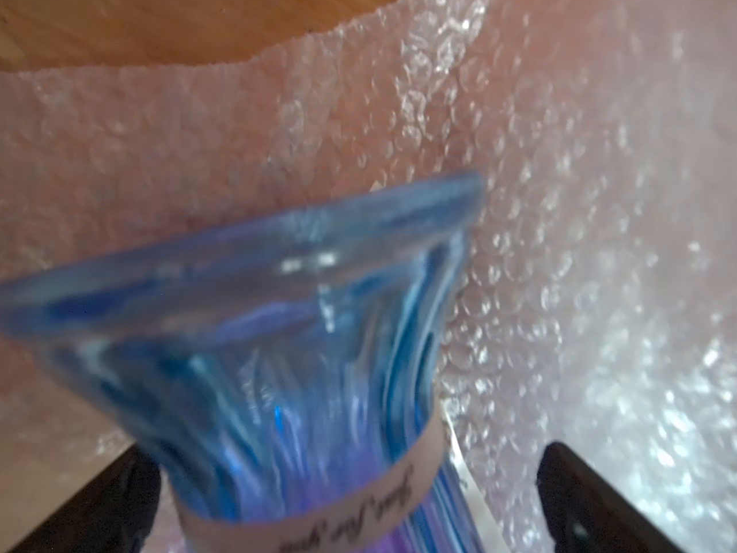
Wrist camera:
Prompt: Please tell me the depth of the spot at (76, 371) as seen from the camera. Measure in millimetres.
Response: Roughly 111 millimetres from the viewpoint.

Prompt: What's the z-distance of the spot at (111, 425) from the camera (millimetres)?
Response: Close to 120 millimetres.

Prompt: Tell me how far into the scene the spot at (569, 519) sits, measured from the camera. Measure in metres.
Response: It's 0.090 metres away.

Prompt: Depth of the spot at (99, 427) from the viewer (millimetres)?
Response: Roughly 118 millimetres.

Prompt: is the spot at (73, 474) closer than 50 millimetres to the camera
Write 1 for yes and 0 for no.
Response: 0

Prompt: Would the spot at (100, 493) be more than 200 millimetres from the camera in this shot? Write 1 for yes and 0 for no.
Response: 0

